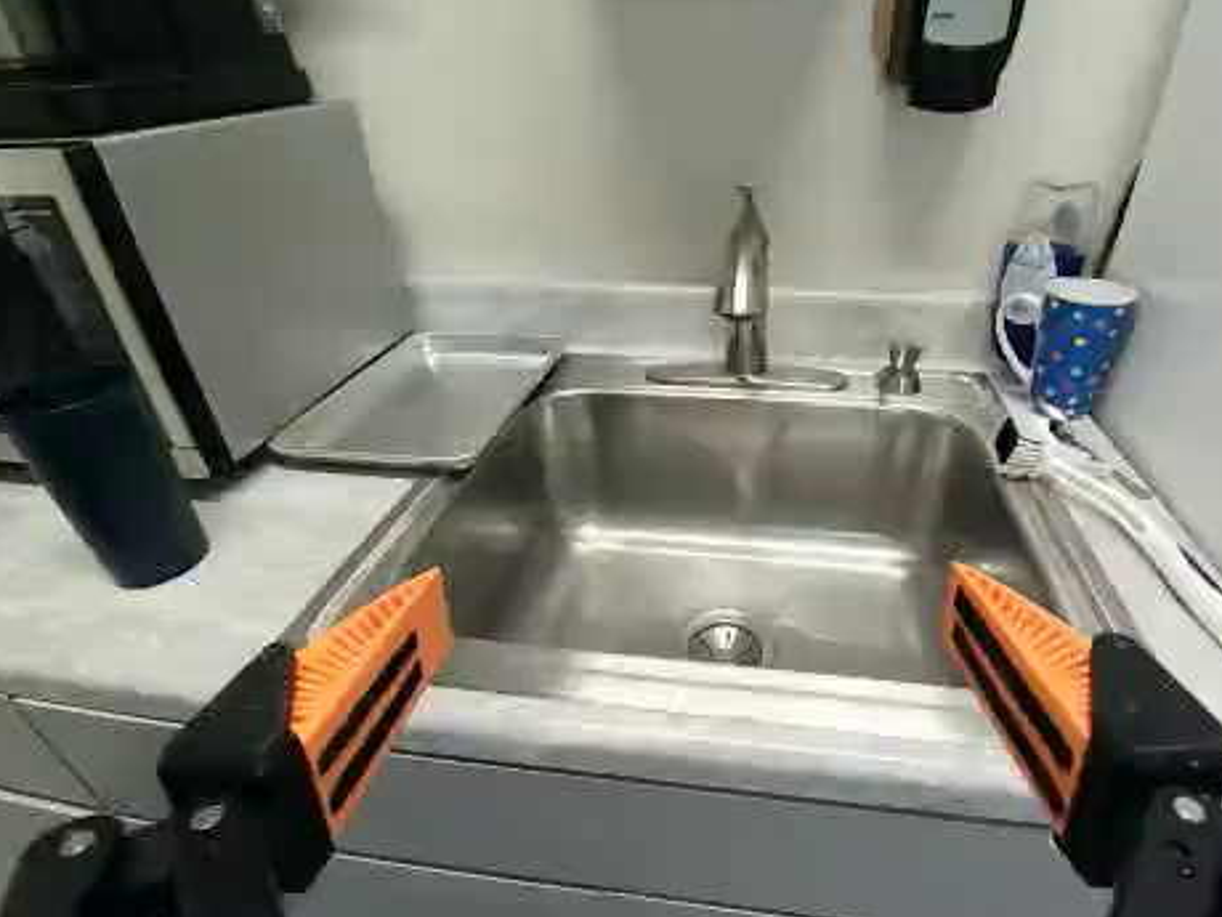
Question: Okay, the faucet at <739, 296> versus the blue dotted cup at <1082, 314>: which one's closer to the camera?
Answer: faucet

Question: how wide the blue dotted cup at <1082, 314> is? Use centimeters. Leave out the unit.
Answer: 13.7

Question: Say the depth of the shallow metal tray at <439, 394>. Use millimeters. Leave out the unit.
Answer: 791

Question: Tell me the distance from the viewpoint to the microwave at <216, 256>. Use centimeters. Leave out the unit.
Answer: 57.2

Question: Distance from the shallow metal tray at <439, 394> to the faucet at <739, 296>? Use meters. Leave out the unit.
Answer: 0.432

